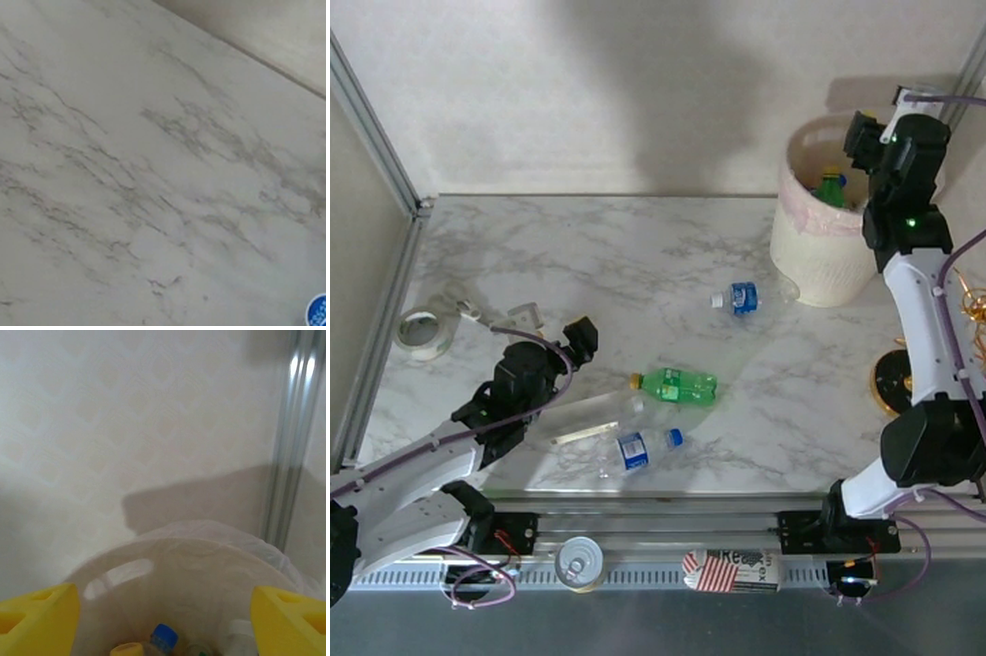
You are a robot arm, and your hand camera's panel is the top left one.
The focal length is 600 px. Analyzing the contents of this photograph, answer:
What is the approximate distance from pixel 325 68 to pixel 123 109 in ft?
1.061

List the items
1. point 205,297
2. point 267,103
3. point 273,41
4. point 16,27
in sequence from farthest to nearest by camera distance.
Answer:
point 273,41 > point 267,103 > point 16,27 > point 205,297

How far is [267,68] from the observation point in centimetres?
65.7

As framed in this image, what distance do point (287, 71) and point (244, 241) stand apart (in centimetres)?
29.9

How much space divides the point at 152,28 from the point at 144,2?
3.8 centimetres

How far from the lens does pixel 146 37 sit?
1.742 ft

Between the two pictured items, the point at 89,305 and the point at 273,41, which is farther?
the point at 273,41

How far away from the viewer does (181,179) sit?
0.437 metres

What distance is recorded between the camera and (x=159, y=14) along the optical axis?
0.573m

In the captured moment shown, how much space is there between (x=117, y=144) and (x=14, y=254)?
0.135 m

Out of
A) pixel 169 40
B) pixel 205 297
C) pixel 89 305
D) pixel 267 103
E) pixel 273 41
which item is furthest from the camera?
pixel 273 41

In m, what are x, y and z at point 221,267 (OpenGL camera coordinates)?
(0.037, -0.069, -0.407)

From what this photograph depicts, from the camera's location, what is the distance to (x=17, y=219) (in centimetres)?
31.4

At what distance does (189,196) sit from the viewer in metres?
0.431

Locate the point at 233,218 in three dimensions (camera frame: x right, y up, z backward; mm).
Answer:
(49, -40, -451)

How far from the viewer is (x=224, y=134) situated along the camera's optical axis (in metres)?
0.518

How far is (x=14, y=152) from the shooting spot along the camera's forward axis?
343 mm

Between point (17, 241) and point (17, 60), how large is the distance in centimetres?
14.4

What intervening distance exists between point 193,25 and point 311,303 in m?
0.308

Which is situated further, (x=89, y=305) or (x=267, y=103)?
(x=267, y=103)

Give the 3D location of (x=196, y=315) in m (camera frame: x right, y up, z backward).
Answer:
(0.019, -0.091, -0.364)

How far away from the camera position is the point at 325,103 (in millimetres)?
698

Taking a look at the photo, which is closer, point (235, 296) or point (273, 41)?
point (235, 296)
